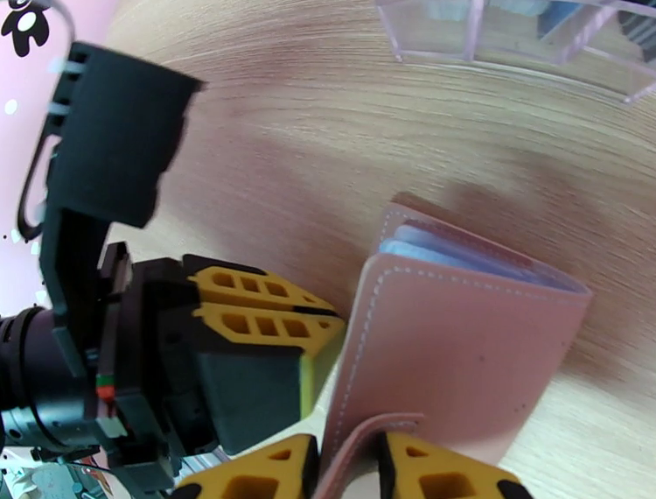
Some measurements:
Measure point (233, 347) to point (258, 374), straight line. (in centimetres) About 1.2 cm
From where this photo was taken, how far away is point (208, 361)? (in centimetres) About 10.2 cm
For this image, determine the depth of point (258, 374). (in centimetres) About 11.1 cm
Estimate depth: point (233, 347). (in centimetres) About 10.8 cm
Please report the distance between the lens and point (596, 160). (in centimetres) About 9.2 cm
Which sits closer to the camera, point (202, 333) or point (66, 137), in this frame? Point (66, 137)
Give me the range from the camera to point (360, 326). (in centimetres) About 7.7 cm
